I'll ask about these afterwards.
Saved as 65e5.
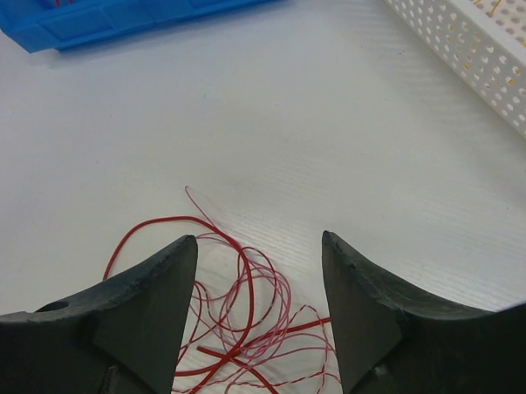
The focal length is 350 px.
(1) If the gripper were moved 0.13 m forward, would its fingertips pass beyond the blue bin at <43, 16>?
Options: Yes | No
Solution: No
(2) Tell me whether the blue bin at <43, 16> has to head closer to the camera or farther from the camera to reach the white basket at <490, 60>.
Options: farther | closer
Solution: closer
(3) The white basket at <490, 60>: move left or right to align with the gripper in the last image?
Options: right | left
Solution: left
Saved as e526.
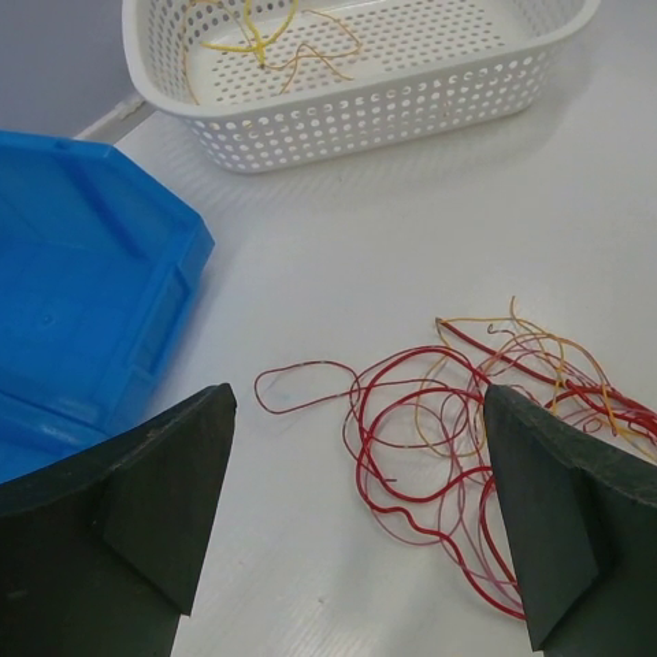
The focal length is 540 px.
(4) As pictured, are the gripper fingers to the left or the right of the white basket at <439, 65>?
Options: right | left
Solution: left
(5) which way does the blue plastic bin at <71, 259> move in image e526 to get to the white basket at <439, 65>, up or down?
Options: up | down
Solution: up
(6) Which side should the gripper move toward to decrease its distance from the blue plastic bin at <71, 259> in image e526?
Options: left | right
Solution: left
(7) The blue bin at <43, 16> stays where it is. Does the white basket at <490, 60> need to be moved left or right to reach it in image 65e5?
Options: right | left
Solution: left
